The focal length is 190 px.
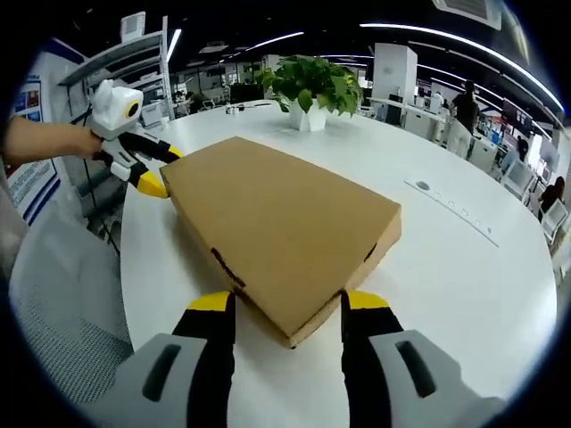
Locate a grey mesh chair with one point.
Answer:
(62,294)

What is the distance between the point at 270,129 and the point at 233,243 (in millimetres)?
641

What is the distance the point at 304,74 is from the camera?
46.5cm

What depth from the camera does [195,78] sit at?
4761 mm

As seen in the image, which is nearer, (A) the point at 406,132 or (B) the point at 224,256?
(B) the point at 224,256

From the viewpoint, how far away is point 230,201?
16.5 cm

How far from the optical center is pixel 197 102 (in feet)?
14.04

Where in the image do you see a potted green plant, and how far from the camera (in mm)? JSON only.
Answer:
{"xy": [312, 85], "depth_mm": 498}

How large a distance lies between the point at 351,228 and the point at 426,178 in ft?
1.38

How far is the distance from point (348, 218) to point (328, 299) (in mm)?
69

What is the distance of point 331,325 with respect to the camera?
16.0 centimetres

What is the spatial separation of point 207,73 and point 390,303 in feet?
24.13

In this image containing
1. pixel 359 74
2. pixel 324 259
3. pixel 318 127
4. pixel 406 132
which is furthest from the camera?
pixel 359 74

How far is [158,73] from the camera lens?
200.9cm

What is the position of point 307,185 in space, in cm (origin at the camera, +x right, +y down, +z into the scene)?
(2.0, -2.4, 17.8)

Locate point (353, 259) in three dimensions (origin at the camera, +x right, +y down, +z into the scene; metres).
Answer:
(0.043, 0.031, 0.112)

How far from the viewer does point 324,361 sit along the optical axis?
0.13 m

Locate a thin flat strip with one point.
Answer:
(451, 207)

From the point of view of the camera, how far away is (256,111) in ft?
3.36

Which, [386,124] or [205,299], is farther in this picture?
[386,124]
